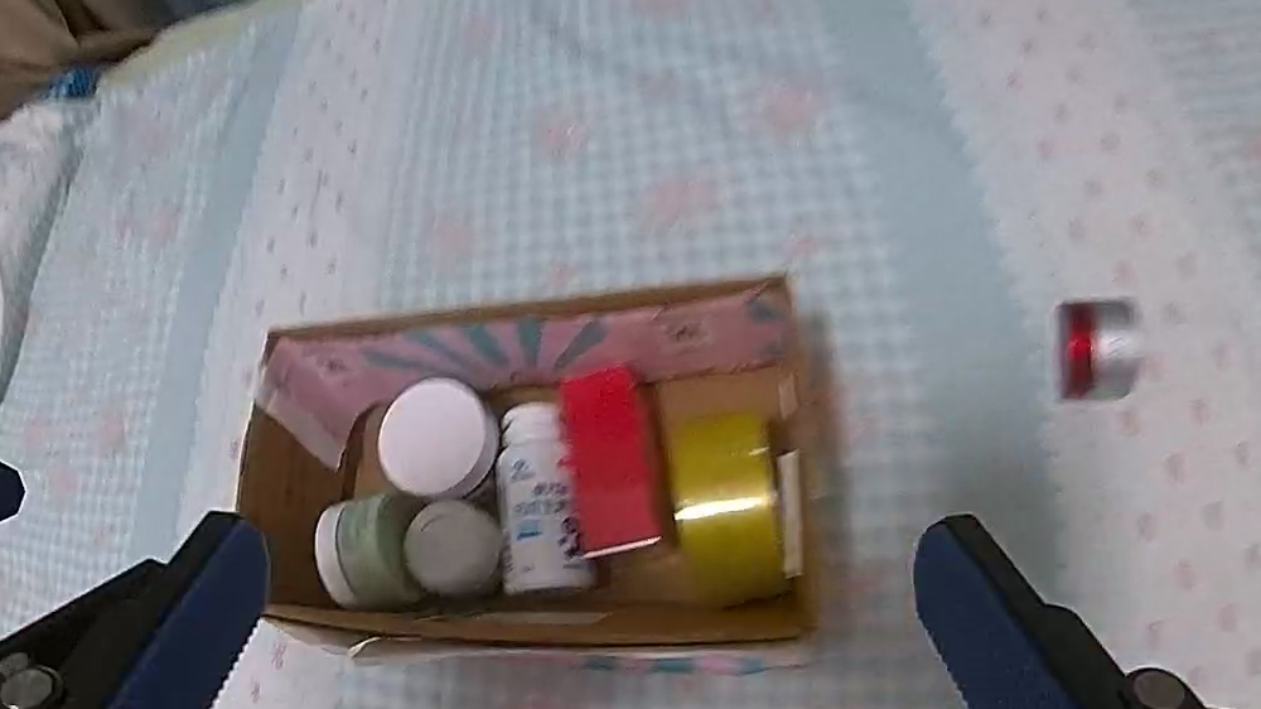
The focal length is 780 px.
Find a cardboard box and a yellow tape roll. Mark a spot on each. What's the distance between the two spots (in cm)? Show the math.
Cardboard box: pixel (711, 348), depth: about 40.4 cm
Yellow tape roll: pixel (719, 457), depth: about 32.6 cm
Gap across the image: about 4.3 cm
Depth gap = 40.4 - 32.6 = 7.8 cm
Distance = sqrt(gap across the image^2 + depth gap^2) = sqrt(4.3^2 + 7.8^2) = 8.9 cm
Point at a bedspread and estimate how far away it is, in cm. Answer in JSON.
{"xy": [964, 87], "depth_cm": 46.4}
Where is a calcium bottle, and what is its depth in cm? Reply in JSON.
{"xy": [536, 502], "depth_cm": 39.8}
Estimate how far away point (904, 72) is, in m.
0.48
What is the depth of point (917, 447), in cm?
38.1
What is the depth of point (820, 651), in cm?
34.9
